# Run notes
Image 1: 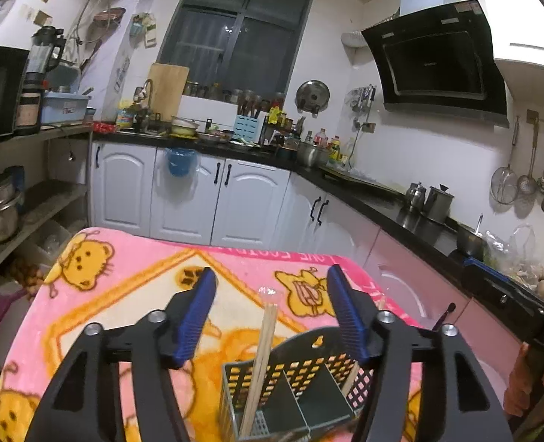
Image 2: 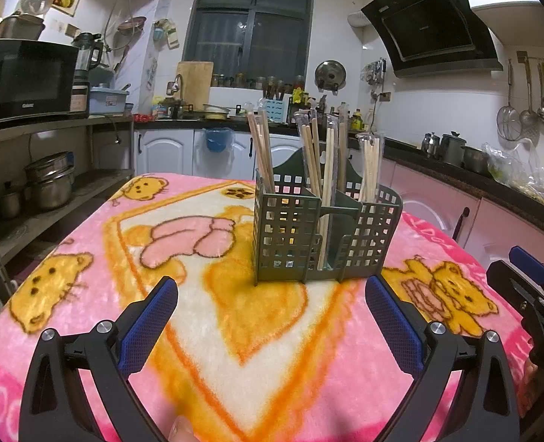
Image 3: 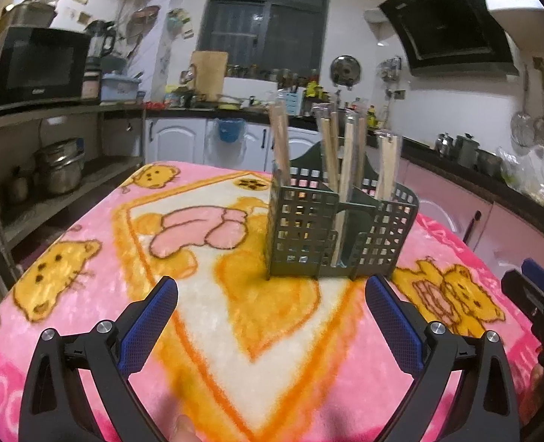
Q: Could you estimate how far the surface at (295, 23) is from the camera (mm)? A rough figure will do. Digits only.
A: 1573
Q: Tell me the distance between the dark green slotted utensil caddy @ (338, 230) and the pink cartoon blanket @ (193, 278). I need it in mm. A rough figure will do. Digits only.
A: 174
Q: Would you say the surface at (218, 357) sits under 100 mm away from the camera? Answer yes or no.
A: No.
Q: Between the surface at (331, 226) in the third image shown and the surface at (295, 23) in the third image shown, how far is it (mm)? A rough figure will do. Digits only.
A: 2293
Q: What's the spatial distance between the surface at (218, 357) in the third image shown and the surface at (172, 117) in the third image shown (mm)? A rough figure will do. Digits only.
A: 1497
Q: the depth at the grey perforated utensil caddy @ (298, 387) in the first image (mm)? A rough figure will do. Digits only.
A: 217
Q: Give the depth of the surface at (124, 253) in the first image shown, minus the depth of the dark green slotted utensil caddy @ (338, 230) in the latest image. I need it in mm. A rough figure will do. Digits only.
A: 174
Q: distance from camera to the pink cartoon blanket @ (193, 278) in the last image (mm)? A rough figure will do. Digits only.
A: 238
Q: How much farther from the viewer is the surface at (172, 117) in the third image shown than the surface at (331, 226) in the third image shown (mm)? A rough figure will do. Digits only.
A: 1049
